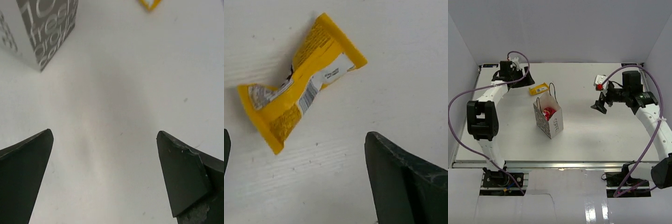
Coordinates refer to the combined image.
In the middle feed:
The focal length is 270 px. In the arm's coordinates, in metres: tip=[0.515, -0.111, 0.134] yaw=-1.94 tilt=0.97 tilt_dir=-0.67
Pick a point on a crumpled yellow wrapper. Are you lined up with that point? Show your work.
Crumpled yellow wrapper: pixel (300, 80)
Where the gripper would land, going straight down: (262, 128)
Gap right in the picture ~ 0.031 m
Gap up in the picture ~ 0.041 m
Picture right, in the arm's axes = (cos(yaw), sin(yaw)) = (cos(-1.94), sin(-1.94)) = (-0.361, -0.933)
Picture up, in the arm's axes = (-sin(yaw), cos(yaw)) = (0.933, -0.361)
Move = gap right * picture right + gap up * picture up = 0.031 * (-0.361, -0.933) + 0.041 * (0.933, -0.361) = (0.027, -0.044) m
Goal = tip + move = (0.515, -0.111) + (0.027, -0.044) = (0.542, -0.155) m
Distance to move = sqrt(0.027**2 + (-0.044)**2) = 0.052 m
Lined up (within 0.02 m)? 0.052 >= 0.02, so no
